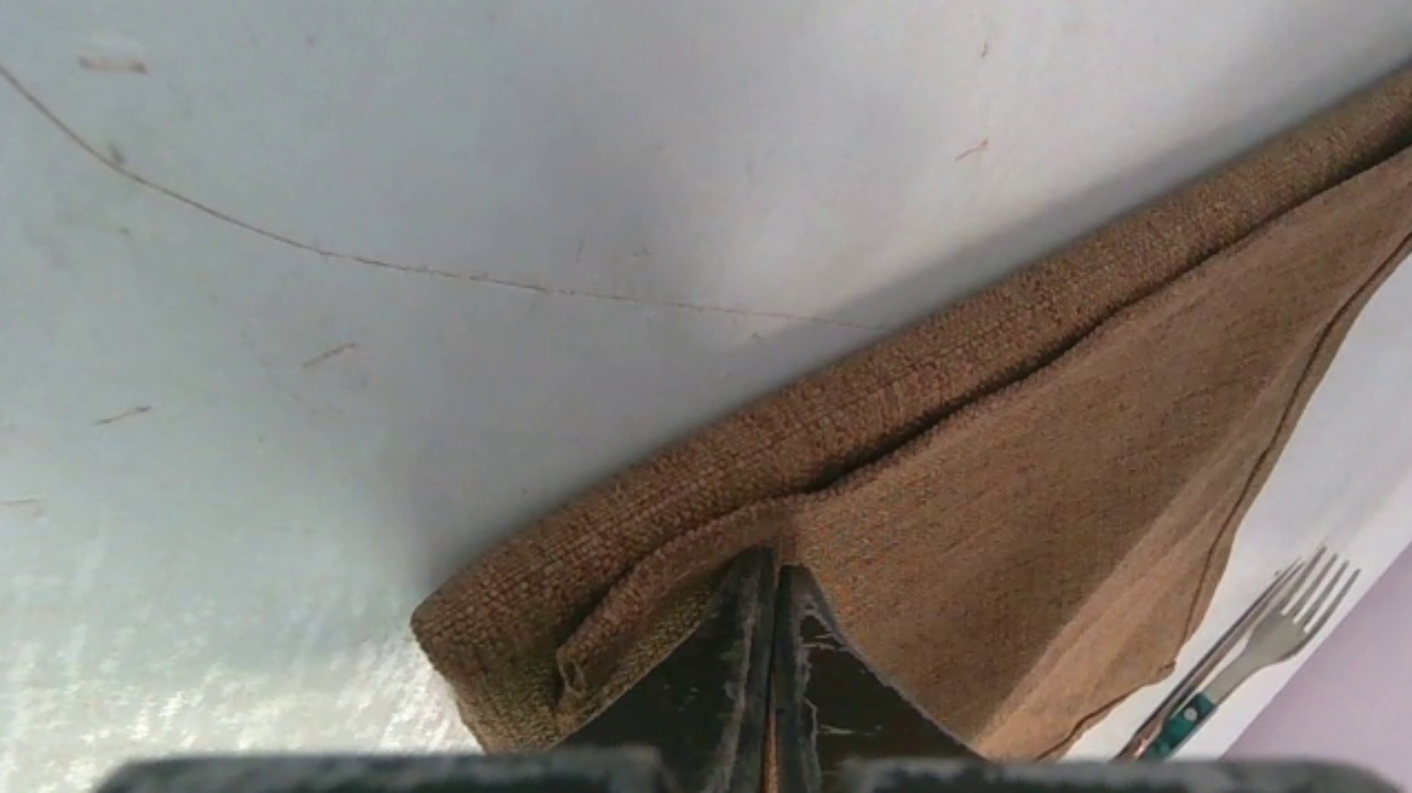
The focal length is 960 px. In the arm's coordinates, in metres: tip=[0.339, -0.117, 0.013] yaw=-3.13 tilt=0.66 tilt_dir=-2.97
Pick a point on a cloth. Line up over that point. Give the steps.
Cloth: at (1005, 475)
Going straight down, the gripper lands at: (753, 560)
Offset right in the image ≈ 0.046 m
Offset up in the image ≈ 0.000 m
Image right, in the arm's axes = (cos(yaw), sin(yaw)) = (cos(-3.13), sin(-3.13)) = (-1.000, -0.012)
Image up, in the arm's axes = (-sin(yaw), cos(yaw)) = (0.012, -1.000)
Move = offset right * image right + offset up * image up = 0.046 * (-1.000, -0.012) + 0.000 * (0.012, -1.000) = (-0.046, -0.001) m
New position = tip + move = (0.339, -0.117) + (-0.046, -0.001) = (0.293, -0.118) m
Distance to move = sqrt((-0.046)^2 + (-0.001)^2) = 0.046 m
Lined up already (within 0.02 m)? 0.046 >= 0.02, so no
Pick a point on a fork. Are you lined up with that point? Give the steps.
Fork: at (1306, 603)
Going straight down, the gripper lands at: (753, 560)
Offset right in the image ≈ 0.347 m
Offset up in the image ≈ -0.284 m
Image right, in the arm's axes = (cos(yaw), sin(yaw)) = (cos(-3.13), sin(-3.13)) = (-1.000, -0.012)
Image up, in the arm's axes = (-sin(yaw), cos(yaw)) = (0.012, -1.000)
Move = offset right * image right + offset up * image up = 0.347 * (-1.000, -0.012) + (-0.284) * (0.012, -1.000) = (-0.350, 0.280) m
New position = tip + move = (0.339, -0.117) + (-0.350, 0.280) = (-0.011, 0.163) m
Distance to move = sqrt((-0.350)^2 + 0.280^2) = 0.448 m
Lined up (within 0.02 m)? 0.448 >= 0.02, so no
